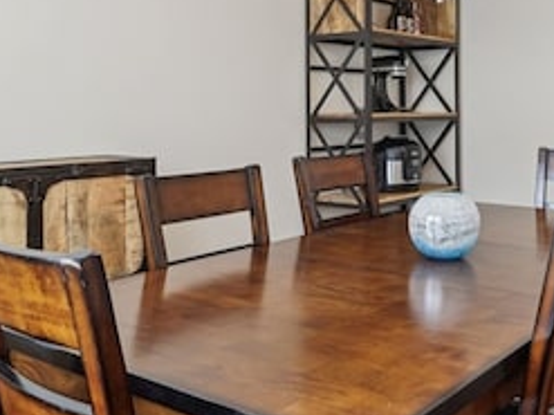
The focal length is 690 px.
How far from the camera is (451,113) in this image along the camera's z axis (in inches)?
157

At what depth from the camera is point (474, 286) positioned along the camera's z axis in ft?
5.13

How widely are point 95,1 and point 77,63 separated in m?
0.26

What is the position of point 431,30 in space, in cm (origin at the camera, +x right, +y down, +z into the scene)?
(93, -108, 406)

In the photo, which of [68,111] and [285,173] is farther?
[285,173]

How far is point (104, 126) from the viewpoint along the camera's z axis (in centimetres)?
298

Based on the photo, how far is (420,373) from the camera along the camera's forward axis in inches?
43.3

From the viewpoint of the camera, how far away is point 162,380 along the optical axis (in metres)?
1.17

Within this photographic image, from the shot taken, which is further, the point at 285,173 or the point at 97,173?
the point at 285,173

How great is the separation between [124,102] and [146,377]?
6.64 feet

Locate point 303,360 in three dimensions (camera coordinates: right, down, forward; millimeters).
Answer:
(53, 244, 1202)

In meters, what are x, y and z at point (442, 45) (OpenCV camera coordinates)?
(0.99, -0.97, 3.99)

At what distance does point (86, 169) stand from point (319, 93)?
5.12 ft

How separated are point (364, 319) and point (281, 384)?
1.03 ft

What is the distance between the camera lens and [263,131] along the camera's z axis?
3.57 m

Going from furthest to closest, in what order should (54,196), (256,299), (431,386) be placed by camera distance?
(54,196) > (256,299) > (431,386)

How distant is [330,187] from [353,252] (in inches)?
18.1

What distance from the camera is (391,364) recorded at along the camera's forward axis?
115 centimetres

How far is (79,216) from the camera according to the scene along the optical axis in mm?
2580

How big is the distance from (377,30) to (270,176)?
0.95 metres

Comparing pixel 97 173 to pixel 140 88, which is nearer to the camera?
pixel 97 173

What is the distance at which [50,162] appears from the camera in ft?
8.52

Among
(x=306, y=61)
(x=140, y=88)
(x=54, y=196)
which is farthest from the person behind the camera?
(x=306, y=61)
